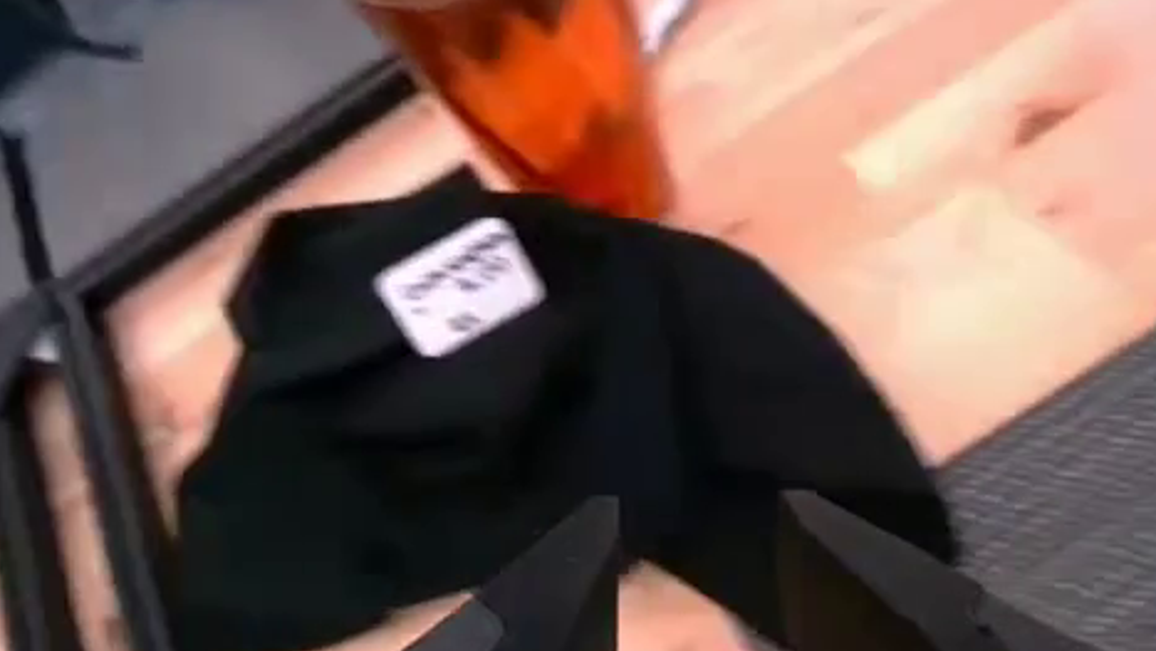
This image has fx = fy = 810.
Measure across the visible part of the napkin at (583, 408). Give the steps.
True size ~ 26.9 cm
Endpoints: (210, 439), (872, 385)
Size in pixels = sqrt((872 - 210)**2 + (439 - 385)**2) = 664 px
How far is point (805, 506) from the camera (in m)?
0.101
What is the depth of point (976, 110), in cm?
34.4
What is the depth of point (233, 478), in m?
0.338
